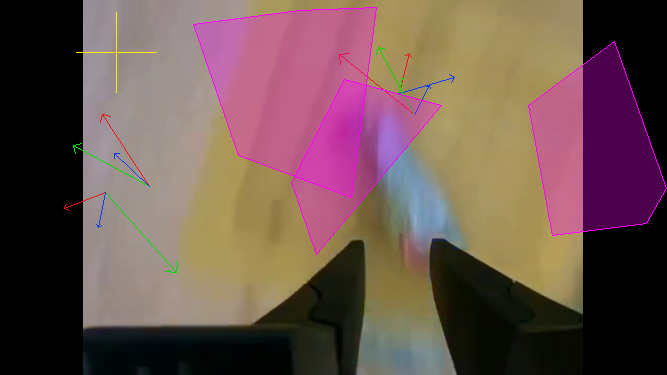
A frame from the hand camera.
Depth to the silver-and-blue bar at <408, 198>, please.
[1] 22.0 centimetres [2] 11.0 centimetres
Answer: 1
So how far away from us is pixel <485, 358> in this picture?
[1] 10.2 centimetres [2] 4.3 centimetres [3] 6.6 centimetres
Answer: 3
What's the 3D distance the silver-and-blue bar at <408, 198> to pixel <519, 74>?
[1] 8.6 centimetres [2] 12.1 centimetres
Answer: 2
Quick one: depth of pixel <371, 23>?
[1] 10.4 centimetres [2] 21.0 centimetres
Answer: 2
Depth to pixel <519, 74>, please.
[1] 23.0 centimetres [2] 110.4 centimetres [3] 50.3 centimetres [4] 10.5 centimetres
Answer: 1
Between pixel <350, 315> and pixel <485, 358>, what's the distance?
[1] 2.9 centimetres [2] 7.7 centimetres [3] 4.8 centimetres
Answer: 1
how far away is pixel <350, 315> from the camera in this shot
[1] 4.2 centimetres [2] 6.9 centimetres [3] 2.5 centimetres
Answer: 2
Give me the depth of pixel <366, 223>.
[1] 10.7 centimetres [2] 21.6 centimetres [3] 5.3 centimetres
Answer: 2
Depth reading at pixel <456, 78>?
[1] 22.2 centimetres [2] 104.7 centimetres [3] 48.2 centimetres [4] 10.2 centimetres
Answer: 1
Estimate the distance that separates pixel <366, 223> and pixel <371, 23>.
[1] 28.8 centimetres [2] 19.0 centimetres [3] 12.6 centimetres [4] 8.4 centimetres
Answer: 3
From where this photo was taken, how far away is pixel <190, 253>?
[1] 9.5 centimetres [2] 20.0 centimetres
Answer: 2
